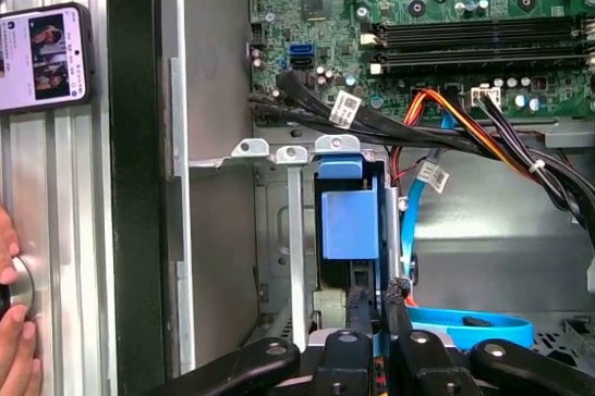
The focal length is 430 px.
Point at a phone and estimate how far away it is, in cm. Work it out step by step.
Pixel: (45, 41)
Opposite edges: (46, 7), (46, 109)
Span in the image = 109 − 7 = 102 px
Physical span ≈ 7.9 cm
Depth = focal length × physical span / span in the image = 430 × 7.9 / 102 = 33.3 cm
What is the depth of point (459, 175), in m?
0.316
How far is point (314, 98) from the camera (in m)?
0.244
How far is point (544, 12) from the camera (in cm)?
29.4
